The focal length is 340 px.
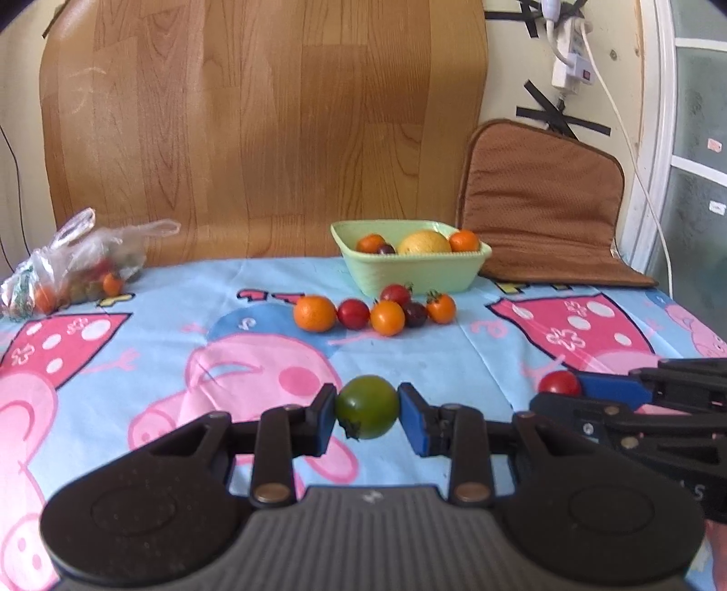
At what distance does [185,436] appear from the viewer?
0.08 metres

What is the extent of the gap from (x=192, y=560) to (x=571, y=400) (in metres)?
0.16

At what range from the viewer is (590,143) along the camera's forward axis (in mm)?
491

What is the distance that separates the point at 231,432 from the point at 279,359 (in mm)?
185

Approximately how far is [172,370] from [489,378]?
0.859ft

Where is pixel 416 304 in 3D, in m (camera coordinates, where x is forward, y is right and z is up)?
(0.320, 0.042, 0.007)

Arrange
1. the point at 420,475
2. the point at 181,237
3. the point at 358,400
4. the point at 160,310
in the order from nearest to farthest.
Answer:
the point at 358,400 < the point at 420,475 < the point at 160,310 < the point at 181,237

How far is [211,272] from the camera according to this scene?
42.1 centimetres

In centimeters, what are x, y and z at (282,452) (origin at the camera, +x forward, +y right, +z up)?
(7.5, -2.2, -3.4)

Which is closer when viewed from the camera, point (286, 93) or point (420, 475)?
point (420, 475)

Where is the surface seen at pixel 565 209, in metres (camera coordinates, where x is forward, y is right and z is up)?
(0.534, 0.358, 0.190)

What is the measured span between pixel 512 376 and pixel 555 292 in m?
0.21

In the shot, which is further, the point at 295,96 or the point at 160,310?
the point at 295,96

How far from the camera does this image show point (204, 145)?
1.375 ft

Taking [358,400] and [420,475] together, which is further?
[420,475]

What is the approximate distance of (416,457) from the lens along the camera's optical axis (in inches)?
7.63

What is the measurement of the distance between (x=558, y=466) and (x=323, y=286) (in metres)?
0.35

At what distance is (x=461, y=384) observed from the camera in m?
0.25

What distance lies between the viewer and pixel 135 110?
1.184 ft

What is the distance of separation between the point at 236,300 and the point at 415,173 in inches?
13.06

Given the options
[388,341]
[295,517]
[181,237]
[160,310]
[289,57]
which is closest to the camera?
[295,517]

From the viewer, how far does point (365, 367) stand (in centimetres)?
26.7

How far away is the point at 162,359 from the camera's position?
258mm
